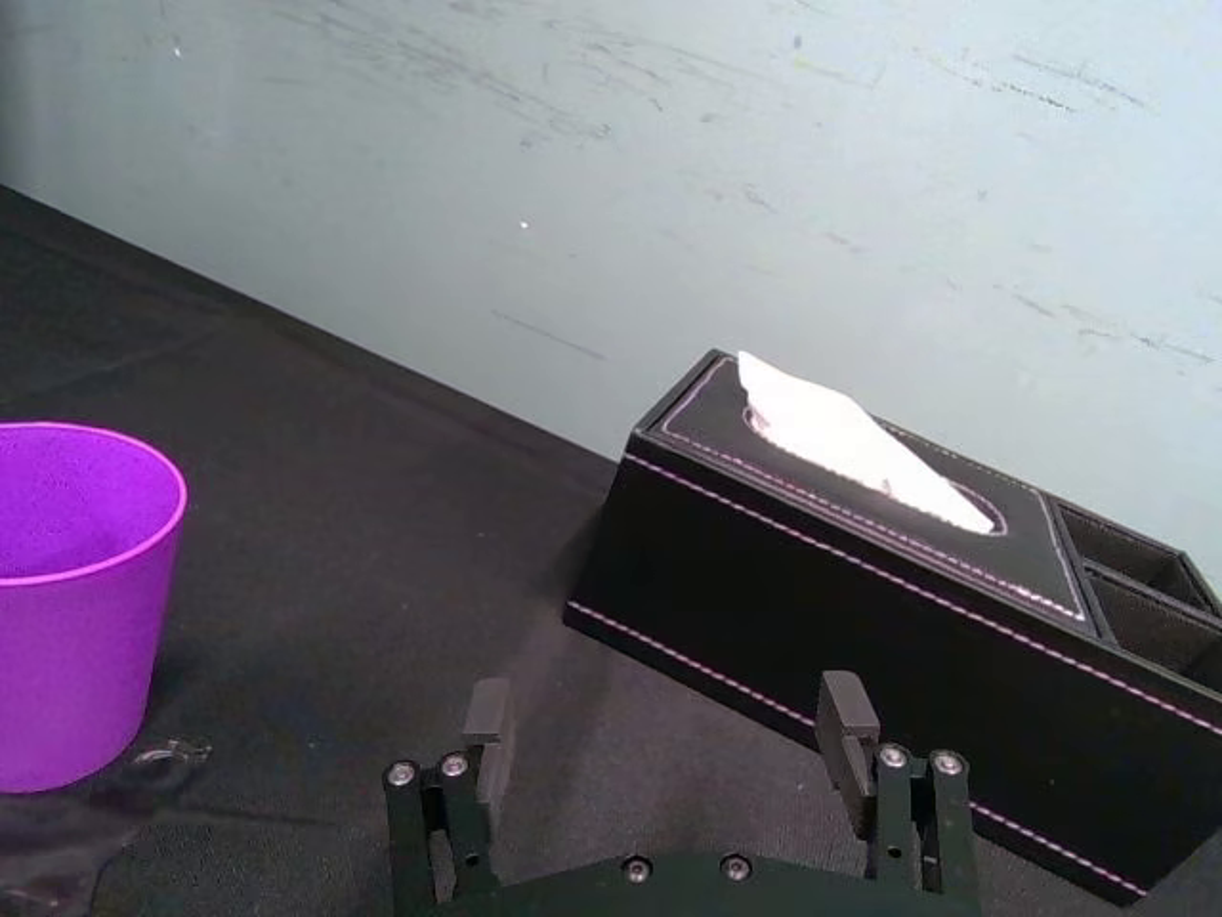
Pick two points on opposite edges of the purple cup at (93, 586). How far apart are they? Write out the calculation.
Actual size: about 9.4 cm
Edge pixels: (93, 428), (93, 772)
Size in the image = 772 - 428 = 344 px
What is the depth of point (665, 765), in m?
0.27
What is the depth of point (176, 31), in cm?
72.6
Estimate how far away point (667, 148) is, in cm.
61.4
